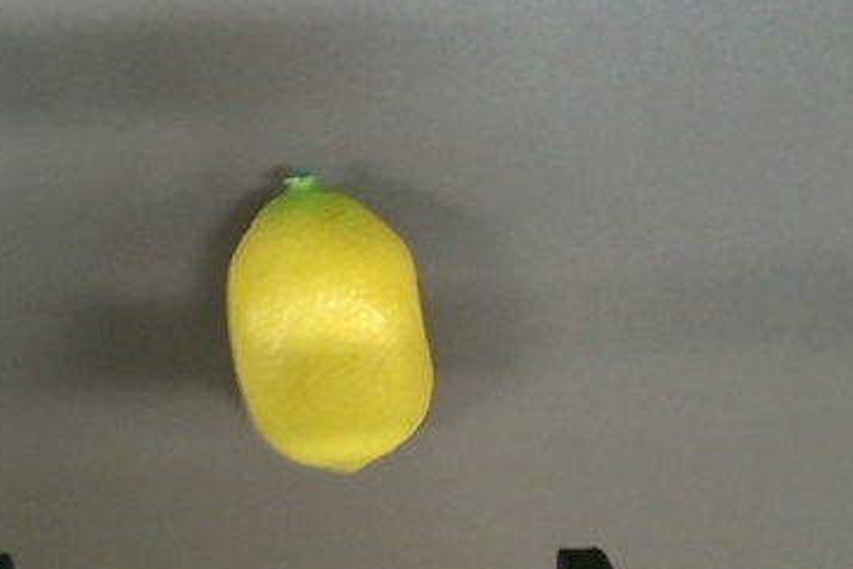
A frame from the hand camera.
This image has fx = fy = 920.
1. What's your best estimate of how long the lemon is? Roughly is fine.
Around 9 cm, longest side.
2. How wide should I open the fingers to get around the lemon? Roughly is fine.
Maybe 6 cm.
3. Quick one: depth of the lemon? Roughly is fine.
Somewhere near 26 cm.
